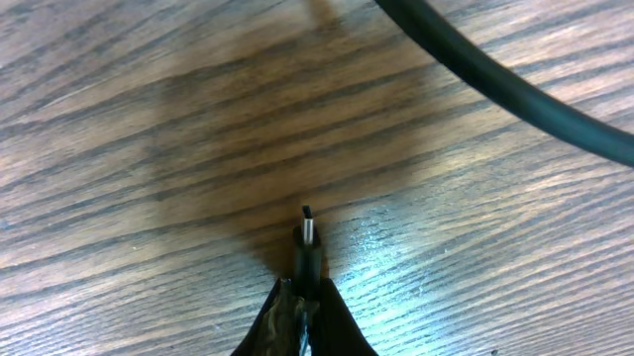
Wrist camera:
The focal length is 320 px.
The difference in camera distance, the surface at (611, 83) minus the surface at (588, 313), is -29 millimeters.
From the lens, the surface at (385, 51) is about 75 millimeters away.
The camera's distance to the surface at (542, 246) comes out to 97 millimeters.
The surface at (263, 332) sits 62 millimeters from the camera.
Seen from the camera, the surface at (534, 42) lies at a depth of 75 millimeters.
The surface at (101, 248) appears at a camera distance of 92 millimeters.
